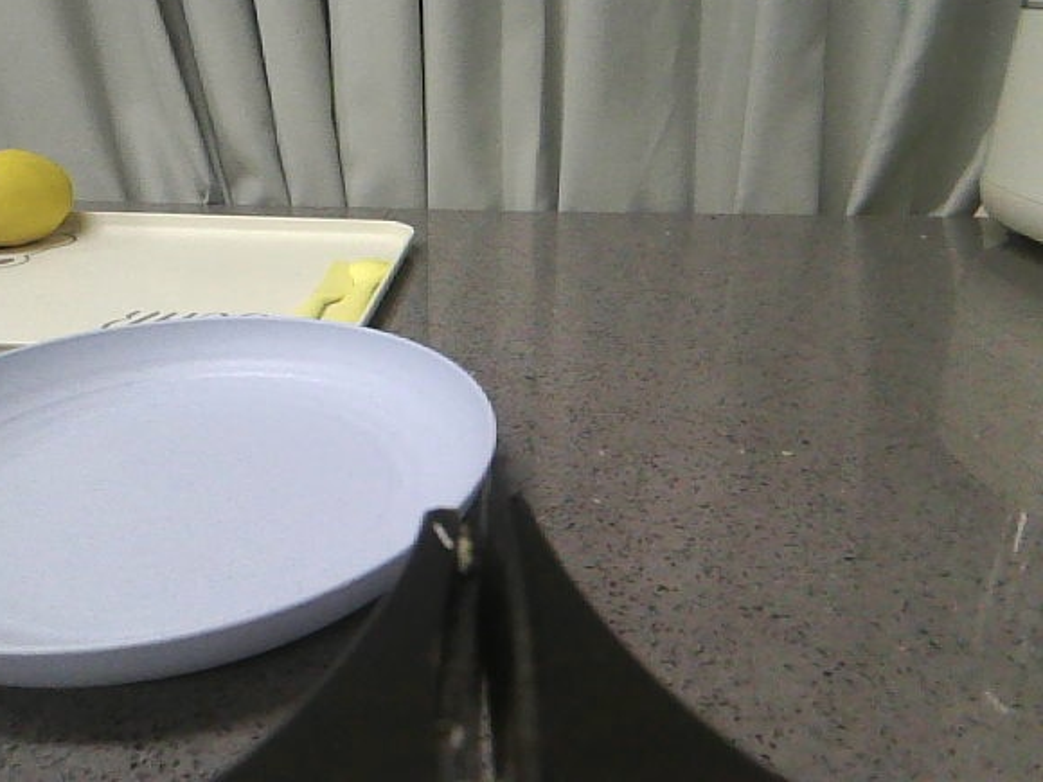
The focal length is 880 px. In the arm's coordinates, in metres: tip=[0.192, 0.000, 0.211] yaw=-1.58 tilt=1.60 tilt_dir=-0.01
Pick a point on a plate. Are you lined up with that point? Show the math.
Plate: pixel (164, 495)
Where the gripper would land if it went straight down: below the image
Gap right in the image: about -0.116 m
Gap up in the image: about 0.184 m
Image right, in the arm's axes = (cos(yaw), sin(yaw)) = (cos(-1.58), sin(-1.58)) = (-0.009, -1.000)
Image up, in the arm's axes = (-sin(yaw), cos(yaw)) = (1.000, -0.009)
Move = gap right * image right + gap up * image up = -0.116 * (-0.009, -1.000) + 0.184 * (1.000, -0.009) = (0.185, 0.114) m
New position = tip + move = (0.192, 0.000) + (0.185, 0.114) = (0.377, 0.114) m
Distance to move = sqrt(0.185^2 + 0.114^2) = 0.217 m
Lined up (within 0.02 m)? 0.217 >= 0.02, so no
